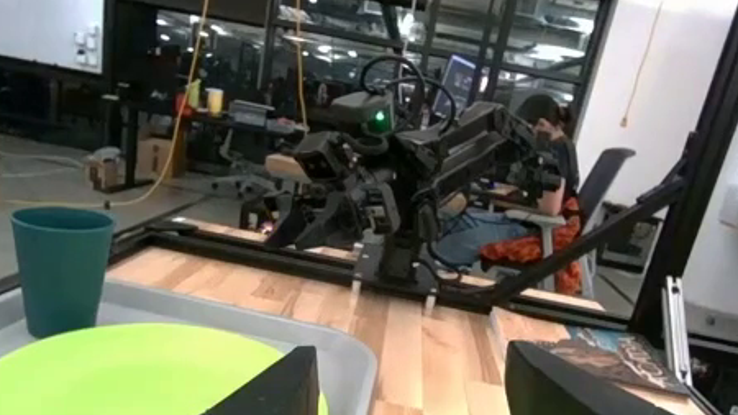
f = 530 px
The off-center distance of the teal cup from the gripper centerline is 26.9cm left.
In the gripper's forward direction, the gap from the tips to the teal cup measures 34.3cm.
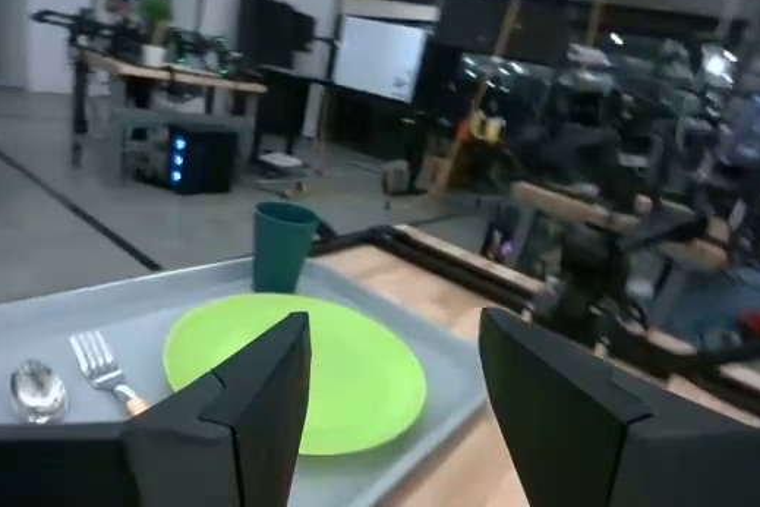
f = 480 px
The off-center distance of the spoon from the gripper centerline is 26.1cm left.
In the gripper's forward direction, the gap from the tips to the fork measures 26.7cm.
